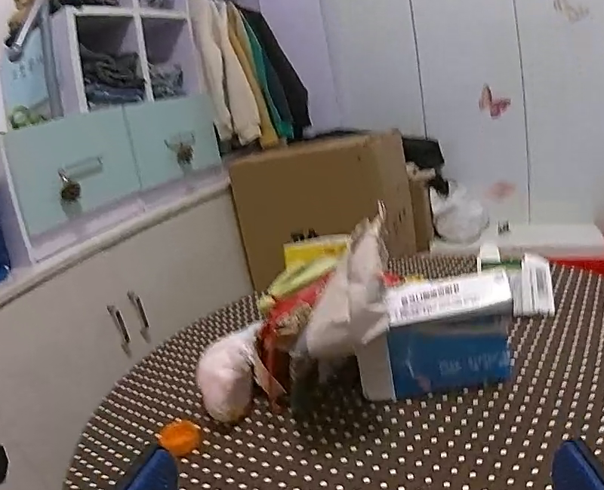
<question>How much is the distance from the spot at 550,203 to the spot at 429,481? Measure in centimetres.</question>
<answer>Straight line: 168.1 centimetres.</answer>
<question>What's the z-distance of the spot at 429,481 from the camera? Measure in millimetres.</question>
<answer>240 millimetres or so.</answer>
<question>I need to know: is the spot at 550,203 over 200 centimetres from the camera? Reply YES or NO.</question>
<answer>NO</answer>
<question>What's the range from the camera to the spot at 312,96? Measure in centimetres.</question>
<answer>It's 181.5 centimetres away.</answer>
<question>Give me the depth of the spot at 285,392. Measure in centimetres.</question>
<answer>I'd estimate 30.5 centimetres.</answer>
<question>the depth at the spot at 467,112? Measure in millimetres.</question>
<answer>The depth is 1669 millimetres.</answer>
